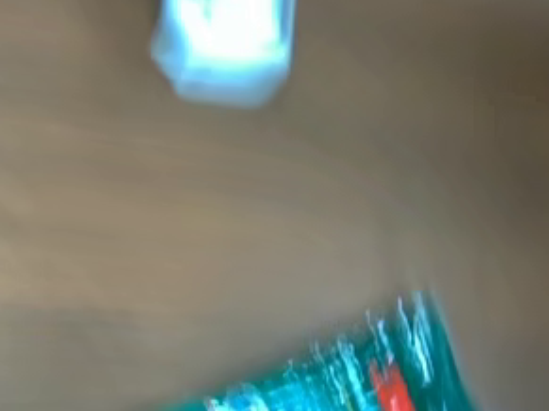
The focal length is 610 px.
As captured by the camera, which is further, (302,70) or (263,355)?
(302,70)

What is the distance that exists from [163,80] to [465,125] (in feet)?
1.076

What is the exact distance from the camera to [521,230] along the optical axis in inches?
26.23

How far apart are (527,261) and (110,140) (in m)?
0.435

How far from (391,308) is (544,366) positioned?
0.181m

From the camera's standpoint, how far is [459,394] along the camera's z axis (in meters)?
0.565

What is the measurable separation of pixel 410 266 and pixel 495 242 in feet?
0.368

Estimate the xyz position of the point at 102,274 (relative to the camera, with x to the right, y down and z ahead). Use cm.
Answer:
(-12.9, 5.1, 44.3)

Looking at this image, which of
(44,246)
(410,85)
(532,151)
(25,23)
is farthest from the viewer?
(532,151)

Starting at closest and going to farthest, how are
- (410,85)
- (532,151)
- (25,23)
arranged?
(25,23) < (410,85) < (532,151)

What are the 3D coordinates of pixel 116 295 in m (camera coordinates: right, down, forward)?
(-0.119, 0.067, 0.444)

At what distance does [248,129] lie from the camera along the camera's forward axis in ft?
1.782

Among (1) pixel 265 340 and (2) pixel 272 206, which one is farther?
(2) pixel 272 206

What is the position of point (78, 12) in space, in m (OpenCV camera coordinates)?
(-0.163, -0.161, 0.498)

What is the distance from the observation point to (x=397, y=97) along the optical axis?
63.9 cm

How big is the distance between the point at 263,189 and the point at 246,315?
0.111 m

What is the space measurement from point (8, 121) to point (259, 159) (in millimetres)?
211

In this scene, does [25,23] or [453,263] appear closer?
[25,23]

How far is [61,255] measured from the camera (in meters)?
0.433

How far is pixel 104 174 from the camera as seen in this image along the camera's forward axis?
468mm

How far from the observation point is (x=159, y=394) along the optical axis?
0.437m

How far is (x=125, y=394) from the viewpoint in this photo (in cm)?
42.5

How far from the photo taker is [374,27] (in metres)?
0.653
